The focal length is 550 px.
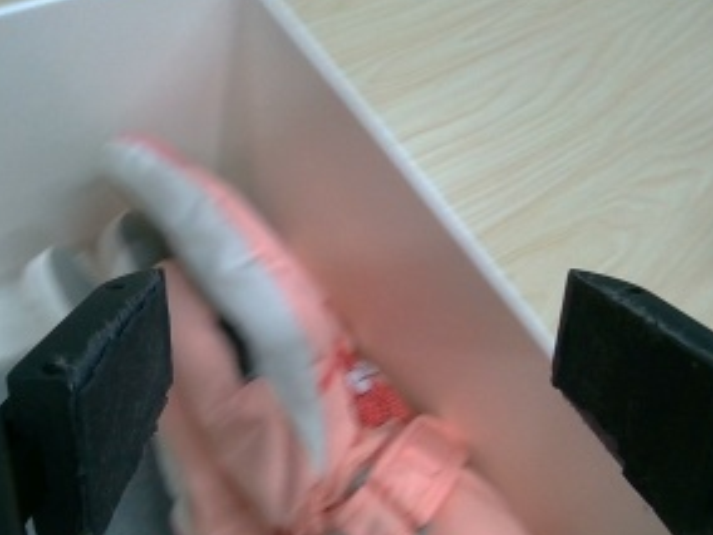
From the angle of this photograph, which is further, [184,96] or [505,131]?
[505,131]

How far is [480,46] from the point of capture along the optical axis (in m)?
0.43

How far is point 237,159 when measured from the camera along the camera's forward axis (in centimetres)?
25.8

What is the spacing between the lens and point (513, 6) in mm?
465

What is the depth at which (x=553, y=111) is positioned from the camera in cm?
42.3

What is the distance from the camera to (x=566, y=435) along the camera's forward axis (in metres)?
0.19

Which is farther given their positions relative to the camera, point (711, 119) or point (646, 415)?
point (711, 119)

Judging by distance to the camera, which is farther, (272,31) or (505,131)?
(505,131)

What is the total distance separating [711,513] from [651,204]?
386 millimetres

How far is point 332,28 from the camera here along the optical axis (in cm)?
39.4

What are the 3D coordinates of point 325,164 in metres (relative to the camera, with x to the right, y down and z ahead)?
(-0.013, -0.041, 0.220)

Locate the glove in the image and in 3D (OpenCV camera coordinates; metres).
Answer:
(287, 383), at (-0.024, 0.040, 0.188)

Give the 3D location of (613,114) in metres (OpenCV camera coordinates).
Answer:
(0.201, -0.120, 0.443)

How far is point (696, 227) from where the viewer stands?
0.41 meters

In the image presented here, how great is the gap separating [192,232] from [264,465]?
86mm

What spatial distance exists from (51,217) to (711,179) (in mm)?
465

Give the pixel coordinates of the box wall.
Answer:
(387, 254)

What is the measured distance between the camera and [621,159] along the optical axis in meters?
0.42

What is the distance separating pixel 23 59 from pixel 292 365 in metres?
0.14
